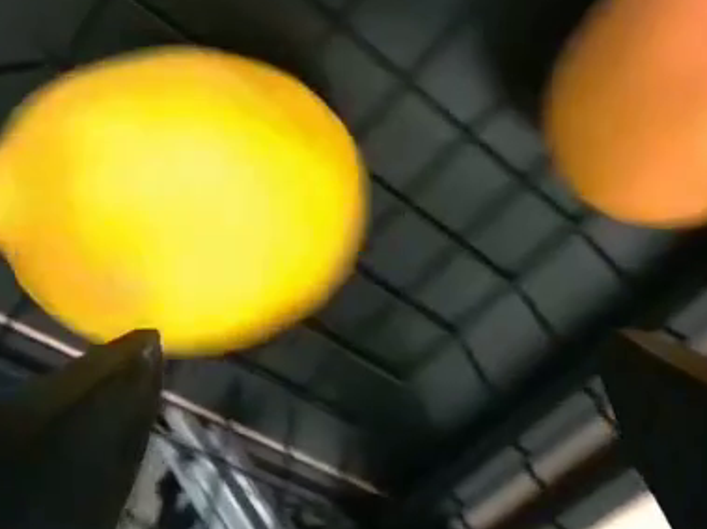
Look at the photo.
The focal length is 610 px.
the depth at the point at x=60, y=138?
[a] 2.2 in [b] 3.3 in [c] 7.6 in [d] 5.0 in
d

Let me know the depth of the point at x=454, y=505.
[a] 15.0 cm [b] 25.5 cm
b

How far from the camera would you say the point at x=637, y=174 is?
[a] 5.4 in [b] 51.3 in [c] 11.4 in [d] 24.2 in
a

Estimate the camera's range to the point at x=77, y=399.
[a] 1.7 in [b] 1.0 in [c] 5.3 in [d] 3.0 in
d

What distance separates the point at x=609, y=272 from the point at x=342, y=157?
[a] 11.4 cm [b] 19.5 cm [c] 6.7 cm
a

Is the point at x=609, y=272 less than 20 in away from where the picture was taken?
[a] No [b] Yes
b

